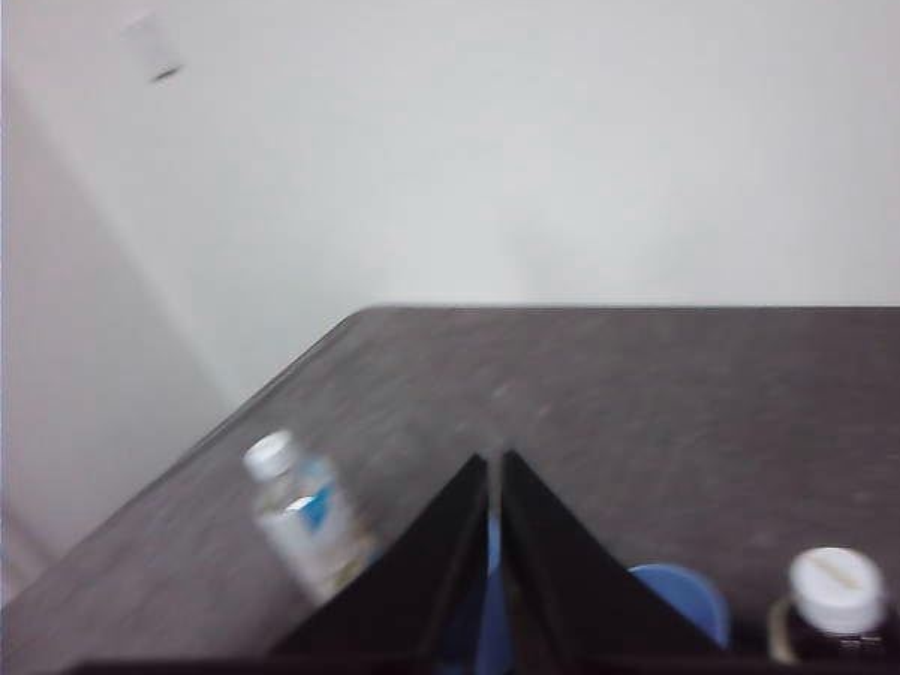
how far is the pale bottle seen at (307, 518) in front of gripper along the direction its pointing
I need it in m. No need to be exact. 0.29 metres
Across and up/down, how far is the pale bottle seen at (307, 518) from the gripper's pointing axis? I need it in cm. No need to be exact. Left: 13 centimetres, down: 23 centimetres
